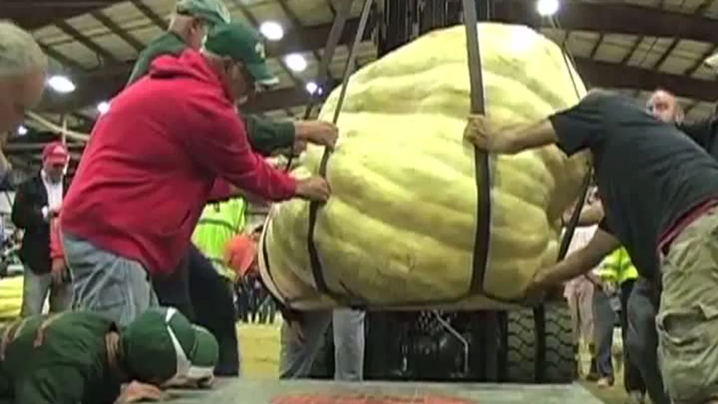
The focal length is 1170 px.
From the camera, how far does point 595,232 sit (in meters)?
3.56

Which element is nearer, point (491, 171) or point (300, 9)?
point (491, 171)

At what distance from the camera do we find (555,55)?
128 inches

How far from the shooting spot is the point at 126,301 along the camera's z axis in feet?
10.0

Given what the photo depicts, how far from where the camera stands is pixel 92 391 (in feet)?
8.86

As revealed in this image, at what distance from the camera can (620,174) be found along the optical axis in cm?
310

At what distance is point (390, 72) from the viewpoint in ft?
10.4

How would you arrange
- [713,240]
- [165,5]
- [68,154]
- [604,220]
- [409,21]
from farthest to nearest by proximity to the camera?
[165,5], [68,154], [409,21], [604,220], [713,240]

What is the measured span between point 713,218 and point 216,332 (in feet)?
5.84

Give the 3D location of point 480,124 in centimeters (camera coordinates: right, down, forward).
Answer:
(30, -19, 288)

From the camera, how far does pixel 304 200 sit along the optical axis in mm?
3098

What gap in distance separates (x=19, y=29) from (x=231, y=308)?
1.70 m

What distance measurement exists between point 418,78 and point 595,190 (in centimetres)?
119

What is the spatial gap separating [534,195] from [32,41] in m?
1.27

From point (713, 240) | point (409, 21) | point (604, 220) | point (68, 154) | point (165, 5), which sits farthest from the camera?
point (165, 5)

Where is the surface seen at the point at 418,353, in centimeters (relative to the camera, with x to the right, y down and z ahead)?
(23, 59, 455)

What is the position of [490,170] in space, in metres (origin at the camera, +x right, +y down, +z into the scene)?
(0.33, -0.08, 2.92)

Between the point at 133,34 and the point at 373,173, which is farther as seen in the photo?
the point at 133,34

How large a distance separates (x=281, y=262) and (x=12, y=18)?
11.7 m

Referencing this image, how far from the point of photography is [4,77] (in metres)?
2.32

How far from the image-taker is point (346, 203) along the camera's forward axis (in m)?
3.01

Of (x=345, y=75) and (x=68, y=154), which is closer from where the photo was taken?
(x=345, y=75)

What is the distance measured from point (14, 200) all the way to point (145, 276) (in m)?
4.90
